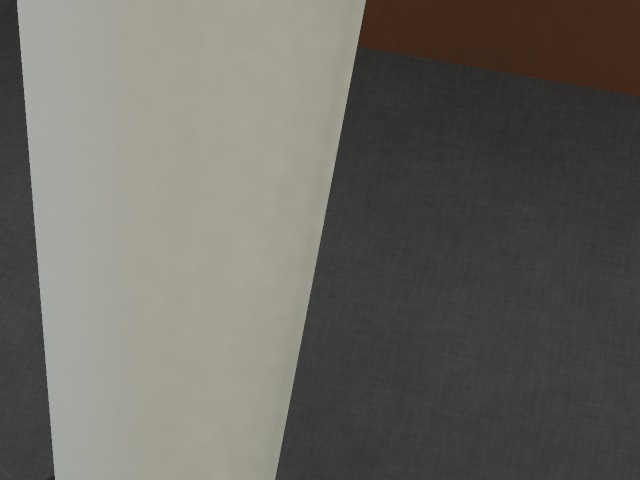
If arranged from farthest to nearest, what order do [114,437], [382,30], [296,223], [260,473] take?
1. [382,30]
2. [260,473]
3. [114,437]
4. [296,223]

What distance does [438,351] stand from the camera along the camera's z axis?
783mm

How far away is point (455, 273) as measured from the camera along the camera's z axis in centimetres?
81.5

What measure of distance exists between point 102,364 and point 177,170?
8.9 cm

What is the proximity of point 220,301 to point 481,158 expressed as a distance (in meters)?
0.564

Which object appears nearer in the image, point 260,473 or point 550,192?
point 260,473

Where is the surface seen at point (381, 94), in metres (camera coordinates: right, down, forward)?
(0.045, -0.107, 0.903)

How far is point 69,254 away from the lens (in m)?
0.322

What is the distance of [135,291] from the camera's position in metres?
0.319

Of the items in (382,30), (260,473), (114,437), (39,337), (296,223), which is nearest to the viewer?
(296,223)

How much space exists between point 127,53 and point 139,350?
10.7 centimetres

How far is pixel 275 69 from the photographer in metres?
0.266

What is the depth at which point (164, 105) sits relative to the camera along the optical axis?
268 mm

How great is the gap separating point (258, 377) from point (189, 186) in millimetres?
96

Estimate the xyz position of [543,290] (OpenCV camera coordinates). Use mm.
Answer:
(146, 33, 804)

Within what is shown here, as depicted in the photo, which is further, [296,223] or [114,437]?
[114,437]

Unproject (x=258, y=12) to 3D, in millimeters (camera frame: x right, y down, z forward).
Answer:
(-13, -47, 252)

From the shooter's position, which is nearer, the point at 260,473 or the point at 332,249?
the point at 260,473

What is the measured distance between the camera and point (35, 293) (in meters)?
0.822

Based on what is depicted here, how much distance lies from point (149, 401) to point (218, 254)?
69 millimetres

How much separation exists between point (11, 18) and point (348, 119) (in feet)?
0.936

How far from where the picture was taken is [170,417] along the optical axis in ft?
1.189

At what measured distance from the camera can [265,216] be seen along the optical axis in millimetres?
304
